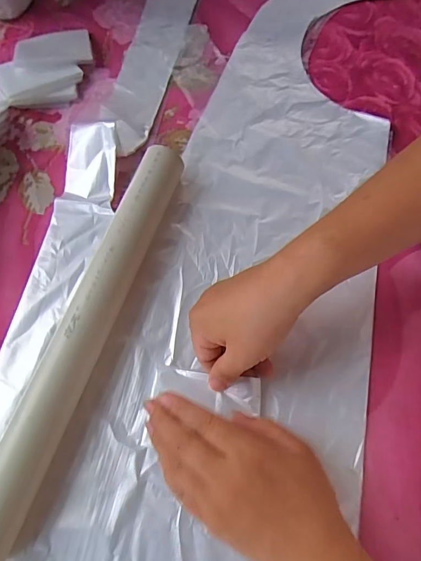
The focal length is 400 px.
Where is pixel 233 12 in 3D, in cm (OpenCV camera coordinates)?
(2.6, -31.2, 48.9)

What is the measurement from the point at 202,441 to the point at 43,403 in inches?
4.69

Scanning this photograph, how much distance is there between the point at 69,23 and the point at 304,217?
364 millimetres

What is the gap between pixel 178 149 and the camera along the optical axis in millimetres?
422

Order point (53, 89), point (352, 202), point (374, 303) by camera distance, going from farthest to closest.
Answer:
point (53, 89)
point (374, 303)
point (352, 202)

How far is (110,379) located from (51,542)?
0.404 feet

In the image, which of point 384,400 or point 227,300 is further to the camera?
point 384,400

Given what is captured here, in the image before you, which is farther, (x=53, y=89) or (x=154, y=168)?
(x=53, y=89)

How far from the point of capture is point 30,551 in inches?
11.01

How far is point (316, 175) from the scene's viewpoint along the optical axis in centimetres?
39.9

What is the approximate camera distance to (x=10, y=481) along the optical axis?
265 millimetres

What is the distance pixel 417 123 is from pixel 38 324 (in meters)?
0.419

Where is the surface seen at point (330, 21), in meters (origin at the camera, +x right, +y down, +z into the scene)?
(0.137, -0.296, 0.480)

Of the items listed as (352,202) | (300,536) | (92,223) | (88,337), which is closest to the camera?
(300,536)

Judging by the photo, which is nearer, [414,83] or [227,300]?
[227,300]

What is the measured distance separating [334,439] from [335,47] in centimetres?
41.5

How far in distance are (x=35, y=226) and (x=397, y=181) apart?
1.029 ft

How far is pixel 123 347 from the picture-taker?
0.340m

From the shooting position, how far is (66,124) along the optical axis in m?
0.434

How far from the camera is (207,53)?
0.460 meters

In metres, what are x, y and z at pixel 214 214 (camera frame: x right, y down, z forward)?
(0.004, -0.062, 0.387)

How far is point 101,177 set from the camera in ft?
1.284

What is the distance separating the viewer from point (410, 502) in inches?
11.40
